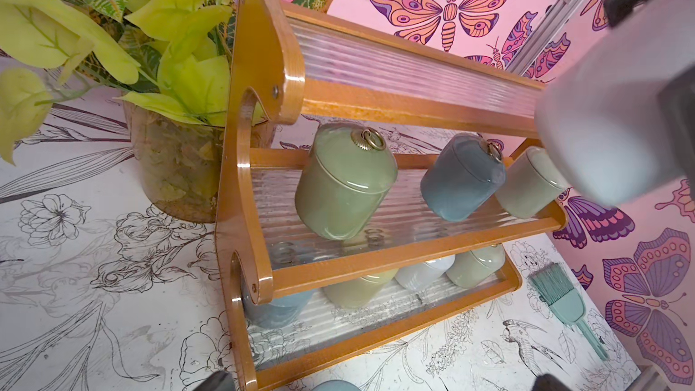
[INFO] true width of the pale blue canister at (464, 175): 98 mm
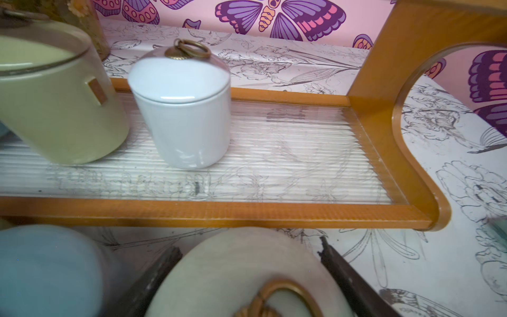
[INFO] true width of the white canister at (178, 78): 69 mm
